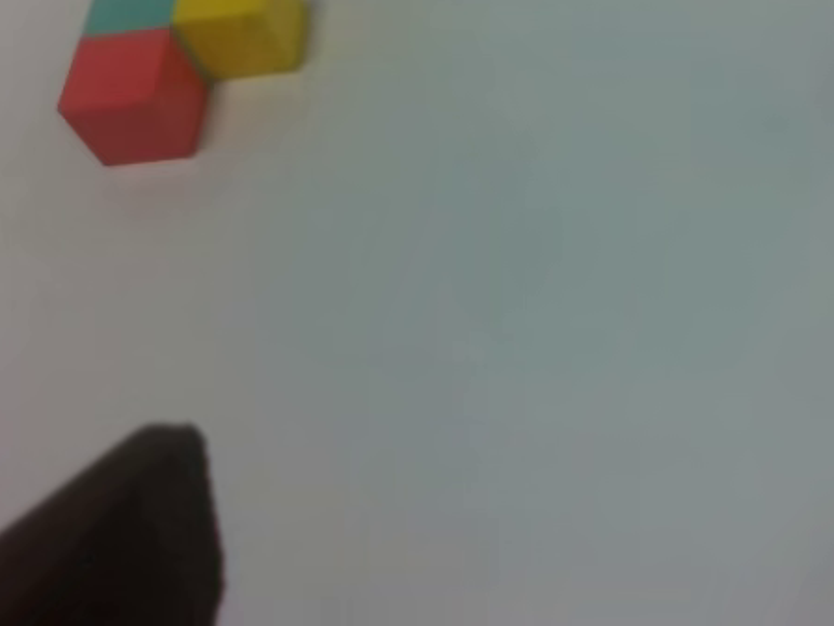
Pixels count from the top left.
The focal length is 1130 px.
<question>How far must the jaws travel forward to reach the level of the red block located at x=134, y=94? Answer in a sentence.</question>
<answer>Looking down the gripper's axis, the fingertips are behind the red block located at x=134, y=94 by 34.7 centimetres.</answer>
<question>What's the fingertip-to-target distance if the target is the yellow cube located at x=239, y=10? Answer in a sentence.</question>
<answer>Right now, the yellow cube located at x=239, y=10 is 40.4 centimetres from the gripper tips.</answer>
<question>How far is the teal block located at x=134, y=0 displaced sideways from the gripper fingers? Answer in a sentence.</question>
<answer>Seen from the wrist camera, the teal block located at x=134, y=0 is offset from the fingertips by 18.2 centimetres to the left.</answer>
<question>to reach the red block located at x=134, y=94 do the jaws go right? Reply YES or NO.</question>
<answer>NO.</answer>
<question>How far does the hand need to go straight ahead to be even with the teal block located at x=134, y=0? Answer in a sentence.</question>
<answer>Along where the gripper points, the separation between its tips and the teal block located at x=134, y=0 is 39.5 centimetres.</answer>
